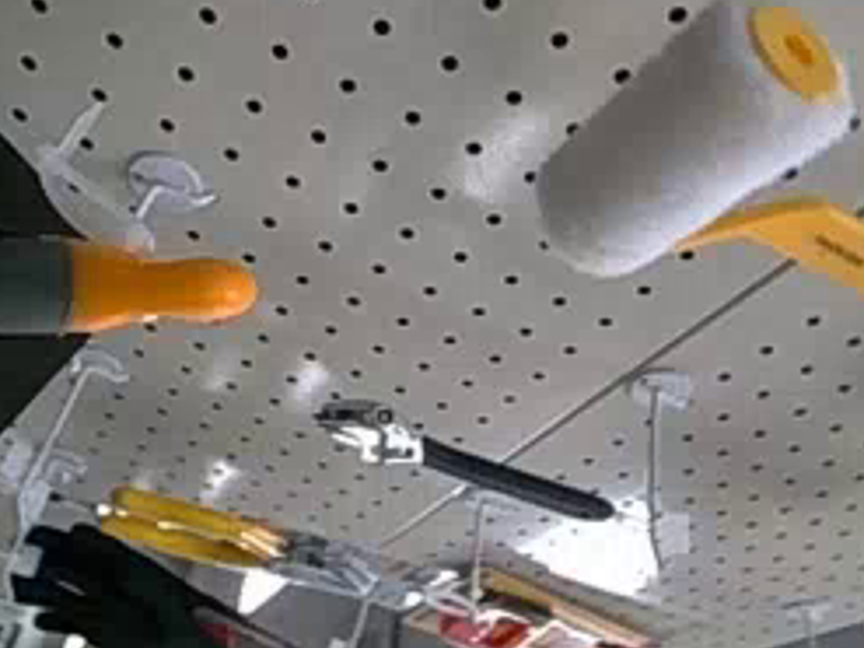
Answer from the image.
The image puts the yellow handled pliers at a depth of 422 mm.
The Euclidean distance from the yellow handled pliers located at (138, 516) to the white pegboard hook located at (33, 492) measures 57 mm.
